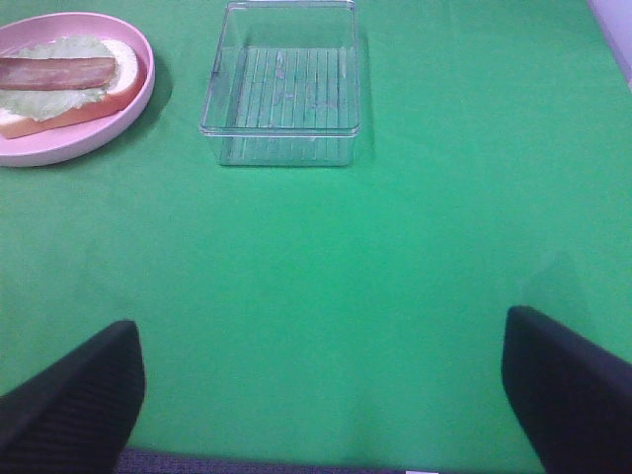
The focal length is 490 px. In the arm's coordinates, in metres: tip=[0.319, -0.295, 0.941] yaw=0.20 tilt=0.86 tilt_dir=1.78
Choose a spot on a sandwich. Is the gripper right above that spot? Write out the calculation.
Sandwich: pixel (73, 79)
Going straight down, the gripper lands at: (314, 436)
Gap right in the image ≈ -0.224 m
Gap up in the image ≈ 0.313 m
Image right, in the arm's axes = (cos(yaw), sin(yaw)) = (cos(0.20), sin(0.20)) = (0.980, 0.199)
Image up, in the arm's axes = (-sin(yaw), cos(yaw)) = (-0.199, 0.980)
Move = gap right × image right + gap up × image up = -0.224 × (0.980, 0.199) + 0.313 × (-0.199, 0.980) = (-0.282, 0.262) m
Target = tip + move = (0.319, -0.295) + (-0.282, 0.262) = (0.037, -0.033) m
Distance to move = √((-0.282)² + 0.262²) = 0.385 m
Lined up (within 0.02 m)? 0.385 ≥ 0.02, so no
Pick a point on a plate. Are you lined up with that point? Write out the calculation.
Plate: pixel (55, 145)
Going straight down, the gripper lands at: (314, 436)
Gap right in the image ≈ -0.217 m
Gap up in the image ≈ 0.231 m
Image right, in the arm's axes = (cos(yaw), sin(yaw)) = (cos(0.20), sin(0.20)) = (0.980, 0.199)
Image up, in the arm's axes = (-sin(yaw), cos(yaw)) = (-0.199, 0.980)
Move = gap right × image right + gap up × image up = -0.217 × (0.980, 0.199) + 0.231 × (-0.199, 0.980) = (-0.259, 0.183) m
Target = tip + move = (0.319, -0.295) + (-0.259, 0.183) = (0.060, -0.112) m
Distance to move = √((-0.259)² + 0.183²) = 0.317 m
Lined up (within 0.02 m)? 0.317 ≥ 0.02, so no
